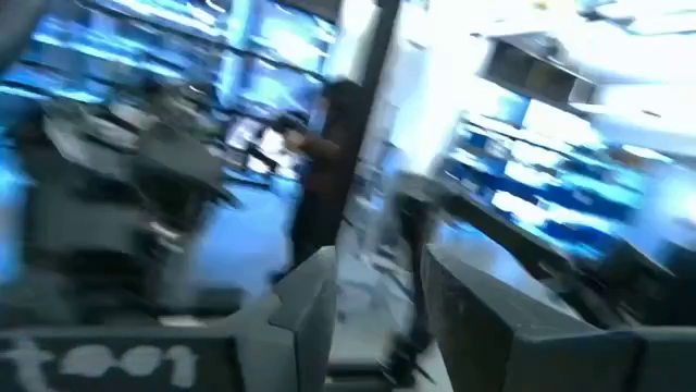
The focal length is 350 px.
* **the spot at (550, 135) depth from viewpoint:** 362 centimetres.
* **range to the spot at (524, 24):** 338 centimetres.
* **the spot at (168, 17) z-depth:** 336 centimetres.
